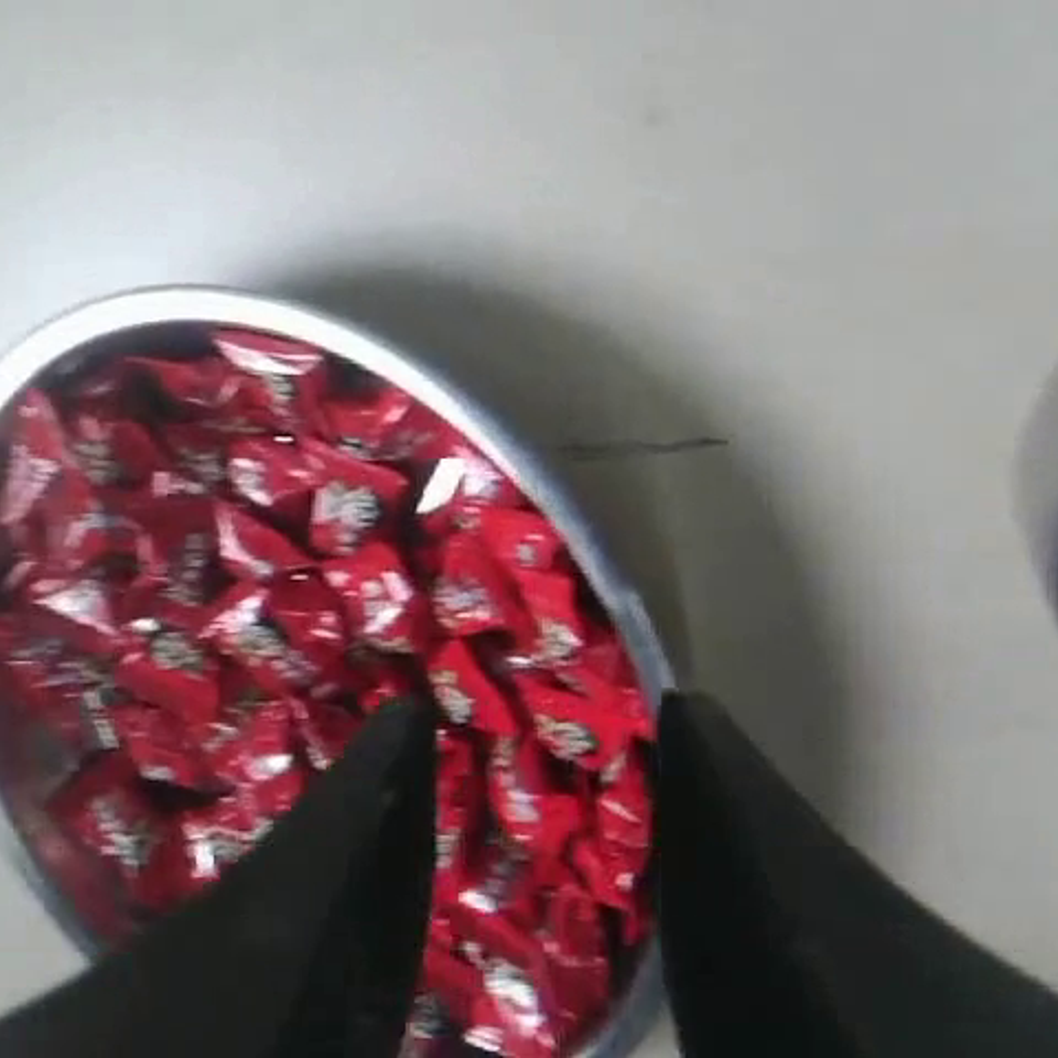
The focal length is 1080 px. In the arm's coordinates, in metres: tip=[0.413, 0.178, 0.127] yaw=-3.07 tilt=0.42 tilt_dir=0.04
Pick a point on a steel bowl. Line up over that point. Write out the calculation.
Steel bowl: at (9, 770)
Going straight down, the gripper lands at: (806, 432)
Gap right in the picture: about -0.222 m
Gap up in the picture: about -0.130 m
Picture right, in the arm's axes = (cos(yaw), sin(yaw)) = (cos(-3.07), sin(-3.07)) = (-0.997, -0.072)
Picture up, in the arm's axes = (-sin(yaw), cos(yaw)) = (0.072, -0.997)
Move = gap right * picture right + gap up * picture up = -0.222 * (-0.997, -0.072) + (-0.130) * (0.072, -0.997) = (0.212, 0.146) m
New position = tip + move = (0.413, 0.178) + (0.212, 0.146) = (0.625, 0.324) m
Length of the move = sqrt(0.212^2 + 0.146^2) = 0.257 m
Lined up before the move (within 0.02 m)? 0.257 >= 0.02, so no
